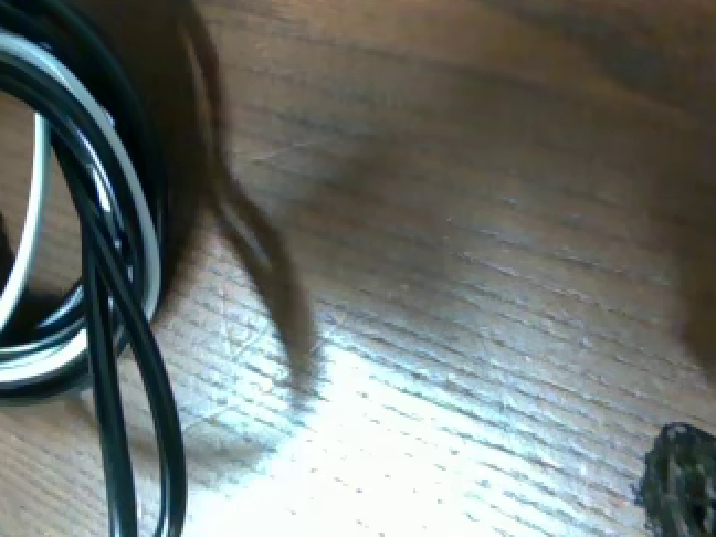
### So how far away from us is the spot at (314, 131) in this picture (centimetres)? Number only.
13.2

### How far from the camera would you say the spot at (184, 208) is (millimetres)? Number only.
143

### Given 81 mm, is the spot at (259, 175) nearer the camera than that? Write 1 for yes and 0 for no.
0

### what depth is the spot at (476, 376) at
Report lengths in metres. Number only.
0.130

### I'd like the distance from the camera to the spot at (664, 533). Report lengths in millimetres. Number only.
97

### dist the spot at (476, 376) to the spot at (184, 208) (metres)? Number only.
0.065

